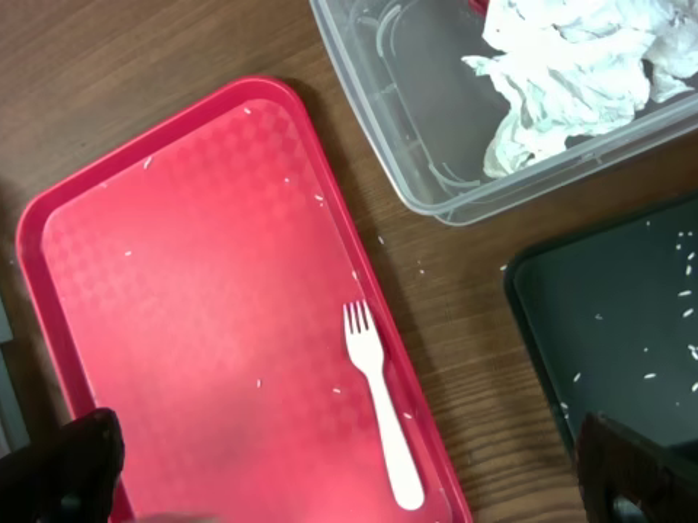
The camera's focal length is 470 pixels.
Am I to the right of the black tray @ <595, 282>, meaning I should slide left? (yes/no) No.
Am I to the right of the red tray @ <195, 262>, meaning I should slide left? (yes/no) Yes.
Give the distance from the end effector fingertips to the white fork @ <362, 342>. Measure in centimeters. 25.9 centimeters.
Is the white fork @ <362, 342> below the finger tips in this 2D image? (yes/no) No.
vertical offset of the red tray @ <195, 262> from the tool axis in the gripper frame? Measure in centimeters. Down 9.4 centimeters.
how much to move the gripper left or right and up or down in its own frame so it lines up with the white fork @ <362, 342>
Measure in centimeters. Right 1.0 centimeters / down 13.0 centimeters.
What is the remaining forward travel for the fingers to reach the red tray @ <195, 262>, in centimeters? 28.6 centimeters.
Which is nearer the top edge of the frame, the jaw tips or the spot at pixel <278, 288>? The spot at pixel <278, 288>.
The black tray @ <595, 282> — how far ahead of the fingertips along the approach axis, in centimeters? 21.5 centimeters.
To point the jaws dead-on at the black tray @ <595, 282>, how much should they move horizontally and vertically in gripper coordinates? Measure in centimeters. Right 16.8 centimeters / down 7.6 centimeters.
